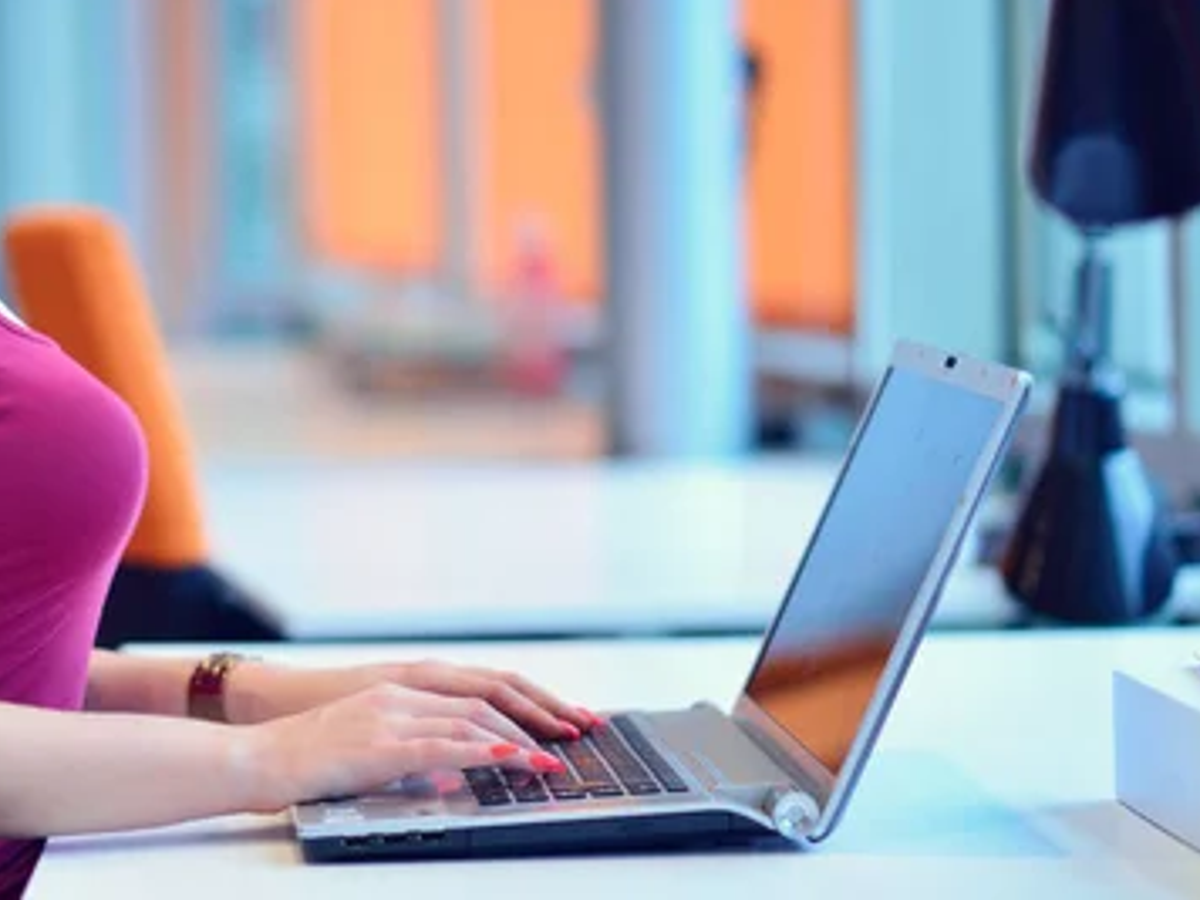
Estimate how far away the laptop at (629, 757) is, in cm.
215.6
